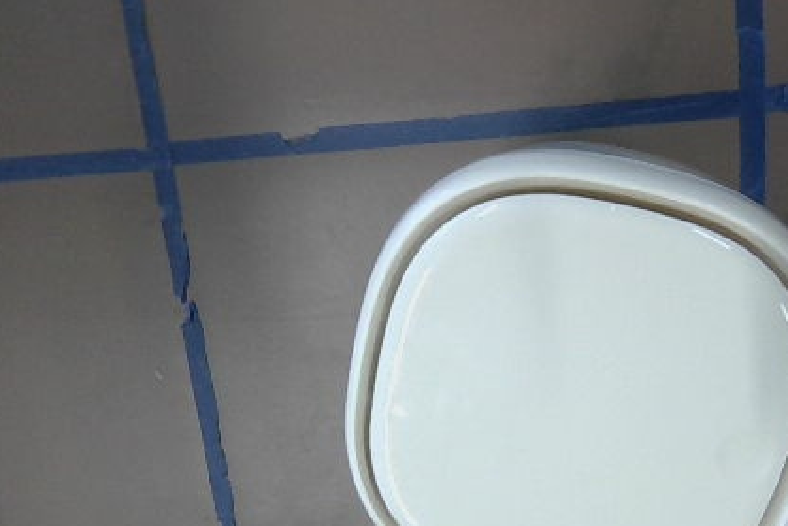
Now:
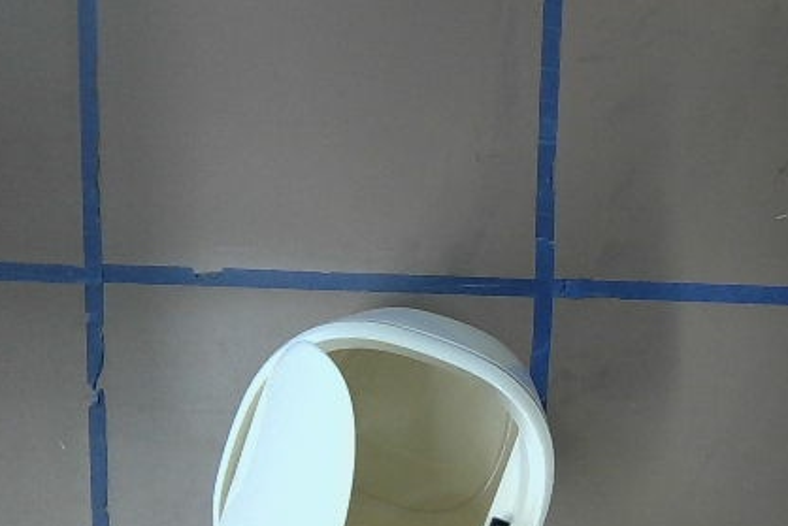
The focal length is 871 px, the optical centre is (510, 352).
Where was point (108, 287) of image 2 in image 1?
[180, 171]
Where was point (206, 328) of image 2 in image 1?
[308, 211]
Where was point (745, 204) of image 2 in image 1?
out of view
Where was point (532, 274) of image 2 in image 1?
[734, 83]
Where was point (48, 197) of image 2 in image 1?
[88, 61]
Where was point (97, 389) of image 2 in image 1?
[187, 301]
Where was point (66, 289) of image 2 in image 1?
[131, 179]
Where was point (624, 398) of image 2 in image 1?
out of view
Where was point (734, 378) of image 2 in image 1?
out of view
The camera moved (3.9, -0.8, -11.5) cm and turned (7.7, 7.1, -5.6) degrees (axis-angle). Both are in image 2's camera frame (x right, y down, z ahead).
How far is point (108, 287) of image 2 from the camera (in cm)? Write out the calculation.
Same point in image 1: (180, 171)
Lens distortion: small
Without the rotation = (180, 171) rotated by (-7.7, -7.1, 5.6) degrees = (73, 246)
Shift in y = 246 − 287 = -41 px
Pixels from centre = 246 − 352 = -106 px
Depth = (focal length × move down − pixels from centre × move ahead) / shift = (871 × (-0.8) − (-106) × (-11.5)) / (-41) = (-696.8 − 1219) / (-41) = -1915.8 / (-41) = 46.7 cm
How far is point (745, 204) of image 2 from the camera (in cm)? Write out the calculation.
Same point in image 1: out of view, so can't triangulate
Depth ≈ 46.1 cm
